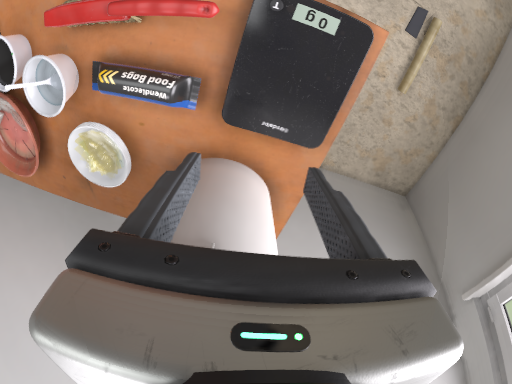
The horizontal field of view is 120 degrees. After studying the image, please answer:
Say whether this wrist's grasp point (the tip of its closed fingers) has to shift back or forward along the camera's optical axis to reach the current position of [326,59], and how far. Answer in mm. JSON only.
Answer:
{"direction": "forward", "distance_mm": 86}

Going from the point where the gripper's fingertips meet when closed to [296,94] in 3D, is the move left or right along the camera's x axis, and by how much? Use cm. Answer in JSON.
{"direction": "right", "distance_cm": 6.1}

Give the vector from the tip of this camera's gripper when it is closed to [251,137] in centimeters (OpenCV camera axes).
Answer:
(-0.6, -7.6, 20.1)

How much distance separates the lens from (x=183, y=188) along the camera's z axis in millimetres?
149

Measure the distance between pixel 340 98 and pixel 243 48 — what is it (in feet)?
0.516

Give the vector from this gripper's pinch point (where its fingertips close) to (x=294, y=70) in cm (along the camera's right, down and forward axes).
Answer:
(5.5, -15.2, 10.1)

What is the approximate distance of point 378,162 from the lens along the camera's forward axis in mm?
1291

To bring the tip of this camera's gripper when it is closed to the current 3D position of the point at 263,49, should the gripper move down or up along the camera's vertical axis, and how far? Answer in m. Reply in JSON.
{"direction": "up", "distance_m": 0.175}

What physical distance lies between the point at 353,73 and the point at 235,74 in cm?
16.8

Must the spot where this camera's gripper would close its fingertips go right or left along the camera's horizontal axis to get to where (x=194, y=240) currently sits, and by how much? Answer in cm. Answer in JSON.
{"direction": "left", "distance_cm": 7.0}

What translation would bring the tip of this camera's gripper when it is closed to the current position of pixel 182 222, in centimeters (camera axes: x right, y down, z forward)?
(-9.1, 5.5, 9.3)

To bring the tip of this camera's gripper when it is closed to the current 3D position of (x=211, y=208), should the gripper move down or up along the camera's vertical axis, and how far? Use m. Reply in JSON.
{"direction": "down", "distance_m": 0.039}

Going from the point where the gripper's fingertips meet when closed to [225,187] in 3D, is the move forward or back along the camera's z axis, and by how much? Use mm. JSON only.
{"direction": "forward", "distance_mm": 164}

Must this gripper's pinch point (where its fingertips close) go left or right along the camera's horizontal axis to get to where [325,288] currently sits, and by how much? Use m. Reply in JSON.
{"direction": "right", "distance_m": 0.023}

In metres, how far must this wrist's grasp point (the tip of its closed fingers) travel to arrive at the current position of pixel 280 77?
0.185

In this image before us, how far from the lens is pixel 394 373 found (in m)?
0.042

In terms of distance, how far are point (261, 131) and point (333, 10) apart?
0.701 ft

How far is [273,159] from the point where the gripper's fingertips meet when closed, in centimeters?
23.6

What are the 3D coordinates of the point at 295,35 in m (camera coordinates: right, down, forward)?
(0.052, -0.206, 0.275)

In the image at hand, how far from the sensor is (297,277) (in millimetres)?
71
